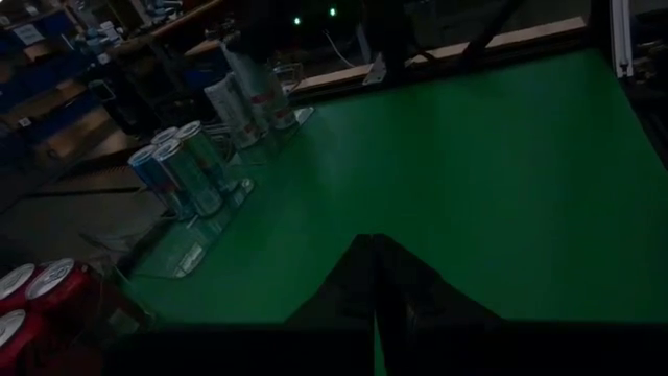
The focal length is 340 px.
Operator: What's the camera's distance to pixel (x=627, y=198) (centimetres)?
Robot: 34.7 cm
Operator: Where along the depth axis is pixel (x=482, y=188), counting from the camera (centimetres)?
Robot: 43.0 cm
Operator: Less than 33 cm from the camera: is that where pixel (x=420, y=171) is? Reply YES or NO.
Robot: NO
Operator: Estimate, in the real 3D scene, the distance from pixel (x=128, y=56) to pixel (x=627, y=198). Measure in centimetres.
Robot: 409.7 cm
Operator: Need the closer of pixel (x=157, y=181) and pixel (x=505, y=200) to the camera.
Robot: pixel (x=505, y=200)
Operator: does pixel (x=593, y=236) sit closer to the lens than pixel (x=128, y=56) does
Reply YES or NO.
Robot: YES
